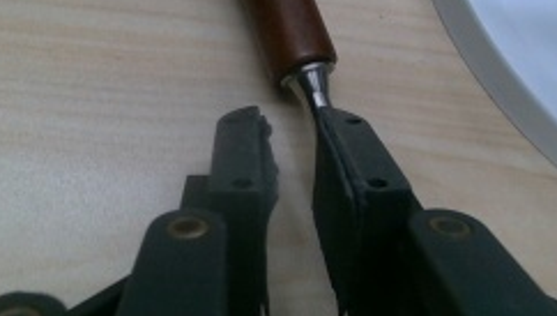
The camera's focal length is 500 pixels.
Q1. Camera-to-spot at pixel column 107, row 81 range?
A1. approx. 12.5 cm

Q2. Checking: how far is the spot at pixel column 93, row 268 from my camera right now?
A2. approx. 11.3 cm

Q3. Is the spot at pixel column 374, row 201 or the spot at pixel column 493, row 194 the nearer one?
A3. the spot at pixel column 374, row 201

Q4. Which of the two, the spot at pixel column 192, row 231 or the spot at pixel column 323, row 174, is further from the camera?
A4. the spot at pixel column 323, row 174

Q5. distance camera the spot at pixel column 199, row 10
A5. approx. 13.6 cm

